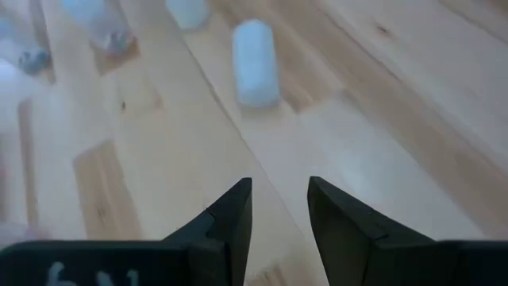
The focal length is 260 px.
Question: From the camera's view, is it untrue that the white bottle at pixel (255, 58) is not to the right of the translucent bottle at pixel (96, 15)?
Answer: yes

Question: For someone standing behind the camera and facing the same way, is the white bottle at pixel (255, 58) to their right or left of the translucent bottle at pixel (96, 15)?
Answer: right

